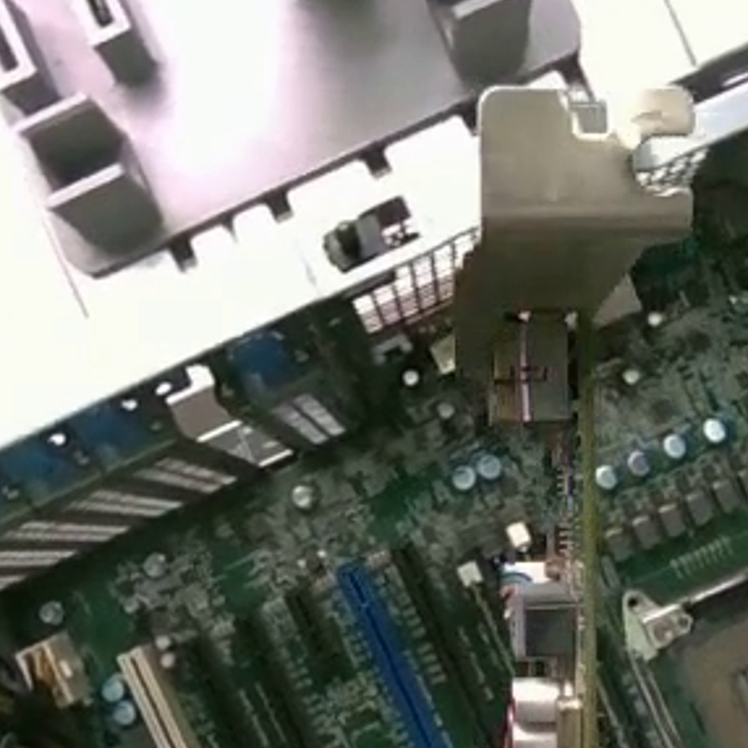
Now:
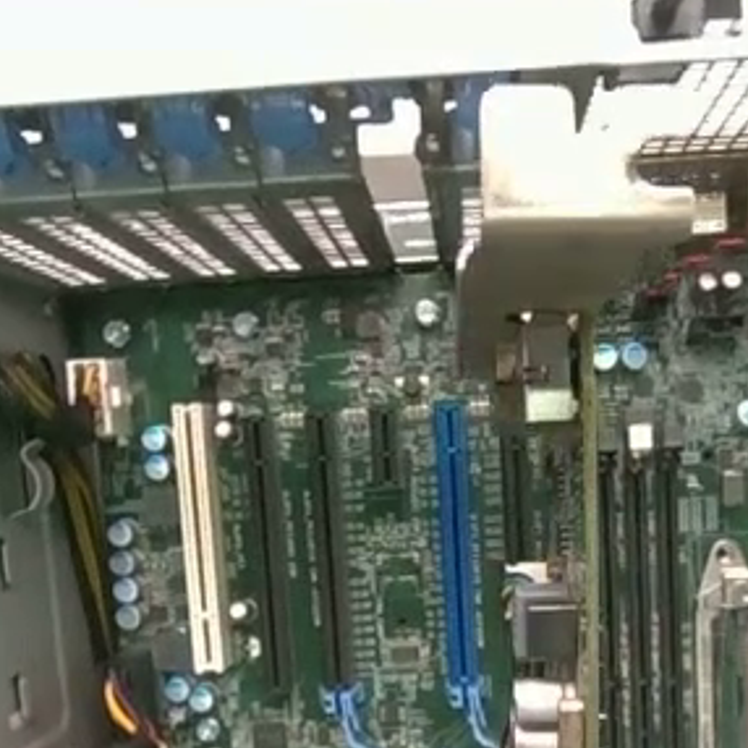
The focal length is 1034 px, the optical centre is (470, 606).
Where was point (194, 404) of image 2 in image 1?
[135, 649]
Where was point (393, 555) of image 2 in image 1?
[352, 711]
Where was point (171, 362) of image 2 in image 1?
[105, 619]
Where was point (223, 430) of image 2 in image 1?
[168, 660]
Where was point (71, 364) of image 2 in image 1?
[20, 656]
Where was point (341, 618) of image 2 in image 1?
out of view
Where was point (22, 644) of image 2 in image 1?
out of view
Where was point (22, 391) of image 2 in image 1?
out of view
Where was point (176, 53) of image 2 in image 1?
out of view
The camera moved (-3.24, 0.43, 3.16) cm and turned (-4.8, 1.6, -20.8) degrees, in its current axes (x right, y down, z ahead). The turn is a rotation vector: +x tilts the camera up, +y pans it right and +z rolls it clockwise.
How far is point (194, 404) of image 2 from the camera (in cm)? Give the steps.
In image 1: (135, 649)
Lens distortion: small
With the camera's turn undone = (135, 649) rotated by (4.8, -1.6, 20.8) degrees = (124, 435)
Parallax in x = 124 − 194 = -70 px
Pixels from centre = 124 − 470 = -346 px
Depth = (focal length × move right − pixels from centre × move ahead) / parallax = (1034 × (-3.24) − (-346) × 3.16) / (-70) = (-3350.16 − (-1093.36)) / (-70) = -2256.8 / (-70) = 32.2 cm
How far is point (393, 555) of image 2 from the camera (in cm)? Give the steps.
In image 1: (352, 711)
Lens distortion: small
With the camera's turn undone = (352, 711) rotated by (4.8, -1.6, 20.8) degrees = (310, 572)
Parallax in x = 310 − 393 = -83 px
Pixels from centre = 310 − 470 = -160 px
Depth = (focal length × move right − pixels from centre × move ahead) / parallax = (1034 × (-3.24) − (-160) × 3.16) / (-83) = (-3350.16 − (-505.6)) / (-83) = -2844.56 / (-83) = 34.3 cm
